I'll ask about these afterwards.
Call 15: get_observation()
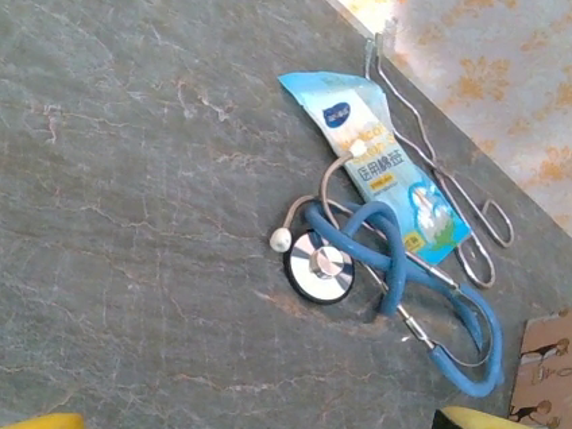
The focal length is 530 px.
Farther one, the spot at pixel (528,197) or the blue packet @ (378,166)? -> the spot at pixel (528,197)
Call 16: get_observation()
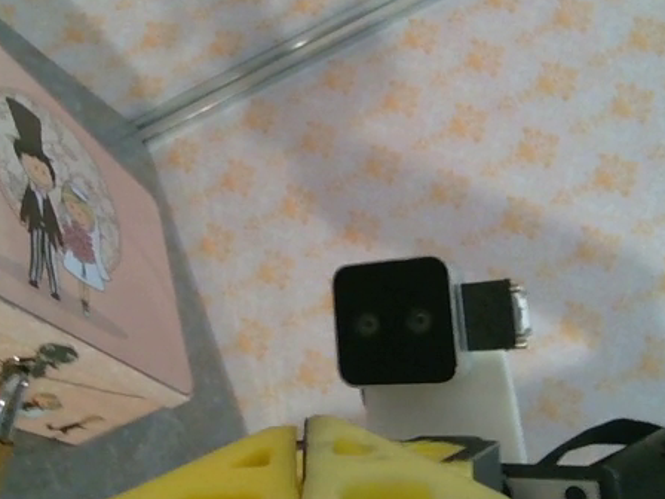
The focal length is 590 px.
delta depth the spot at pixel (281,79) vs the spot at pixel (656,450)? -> 59.7 centimeters
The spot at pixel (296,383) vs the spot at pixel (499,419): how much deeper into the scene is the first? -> 54.5 centimeters
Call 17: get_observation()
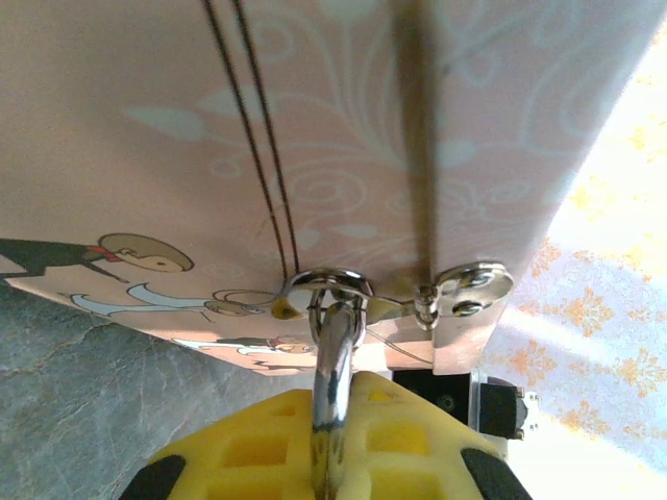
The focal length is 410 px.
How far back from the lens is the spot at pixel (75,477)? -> 11.5 centimeters
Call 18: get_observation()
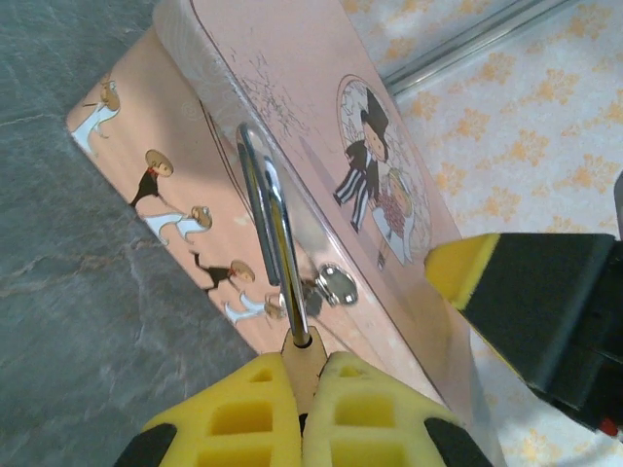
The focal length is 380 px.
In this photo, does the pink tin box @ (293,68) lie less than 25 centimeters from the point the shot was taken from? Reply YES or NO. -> YES
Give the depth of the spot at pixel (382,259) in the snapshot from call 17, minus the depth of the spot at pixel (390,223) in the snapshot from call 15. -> -27.5 centimeters
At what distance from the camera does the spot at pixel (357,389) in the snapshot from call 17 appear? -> 8.4 centimeters
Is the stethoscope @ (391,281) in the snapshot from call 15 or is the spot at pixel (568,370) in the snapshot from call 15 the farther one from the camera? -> the spot at pixel (568,370) in the snapshot from call 15
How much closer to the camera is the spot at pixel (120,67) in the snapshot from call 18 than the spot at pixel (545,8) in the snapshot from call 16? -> 62.6 centimeters
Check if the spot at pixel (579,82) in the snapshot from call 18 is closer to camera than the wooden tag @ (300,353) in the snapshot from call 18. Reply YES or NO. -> NO
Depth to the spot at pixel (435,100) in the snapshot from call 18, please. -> 66.9 centimeters
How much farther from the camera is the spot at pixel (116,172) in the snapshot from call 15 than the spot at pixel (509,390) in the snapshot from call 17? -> 7.1 centimeters
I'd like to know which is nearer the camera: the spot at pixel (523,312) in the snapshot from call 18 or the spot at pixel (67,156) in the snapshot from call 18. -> the spot at pixel (523,312) in the snapshot from call 18
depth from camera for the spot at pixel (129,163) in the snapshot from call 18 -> 16.2 centimeters
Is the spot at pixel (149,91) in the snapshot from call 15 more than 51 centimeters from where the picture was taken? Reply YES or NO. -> NO
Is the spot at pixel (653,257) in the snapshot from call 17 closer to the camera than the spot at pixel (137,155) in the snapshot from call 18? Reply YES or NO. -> NO
